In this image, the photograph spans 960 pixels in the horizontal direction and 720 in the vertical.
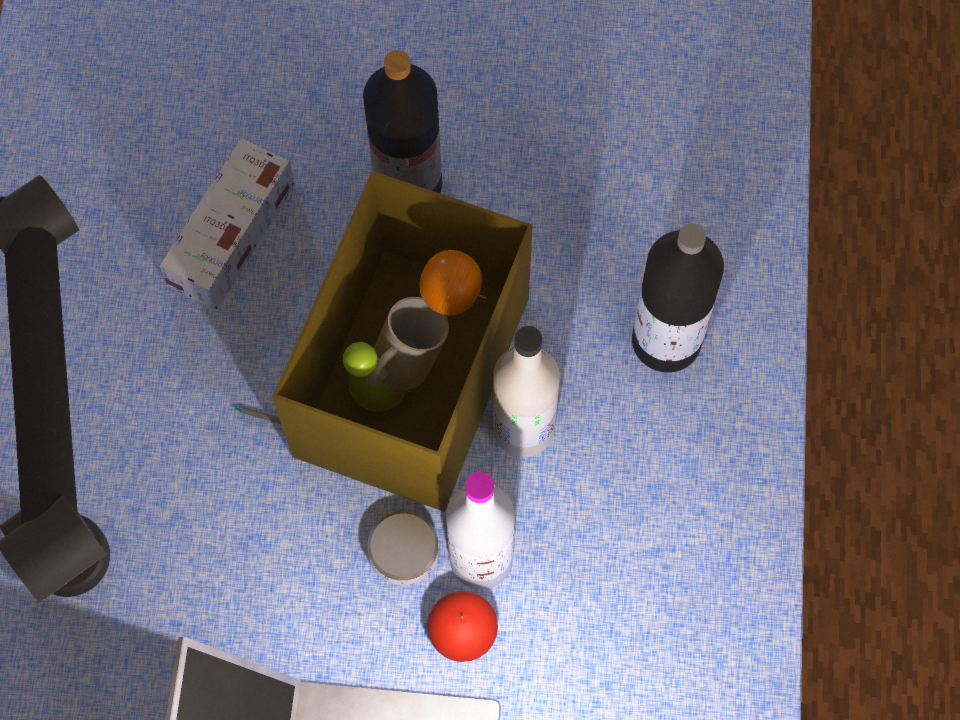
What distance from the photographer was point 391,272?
2.31 m

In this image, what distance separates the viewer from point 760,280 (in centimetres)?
231.1

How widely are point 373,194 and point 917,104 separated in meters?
1.64

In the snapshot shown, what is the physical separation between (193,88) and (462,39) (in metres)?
0.36

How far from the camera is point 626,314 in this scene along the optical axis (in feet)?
7.53

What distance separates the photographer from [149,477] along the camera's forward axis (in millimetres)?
2222

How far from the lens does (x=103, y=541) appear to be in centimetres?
216.0

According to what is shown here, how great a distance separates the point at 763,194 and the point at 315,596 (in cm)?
77.5

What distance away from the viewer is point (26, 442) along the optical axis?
1830 mm

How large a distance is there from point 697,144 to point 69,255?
827mm

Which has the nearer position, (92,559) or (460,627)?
(92,559)

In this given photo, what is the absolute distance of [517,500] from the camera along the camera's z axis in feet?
7.25

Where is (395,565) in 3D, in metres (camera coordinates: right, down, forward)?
(-0.100, 0.243, 2.145)

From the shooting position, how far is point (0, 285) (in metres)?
2.31

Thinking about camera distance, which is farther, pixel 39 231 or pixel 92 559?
pixel 39 231

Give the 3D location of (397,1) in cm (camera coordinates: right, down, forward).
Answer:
(-11.2, -48.6, 246.0)

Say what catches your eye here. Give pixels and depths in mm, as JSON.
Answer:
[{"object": "box", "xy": [228, 224], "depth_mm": 2267}]

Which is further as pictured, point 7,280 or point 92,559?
point 7,280
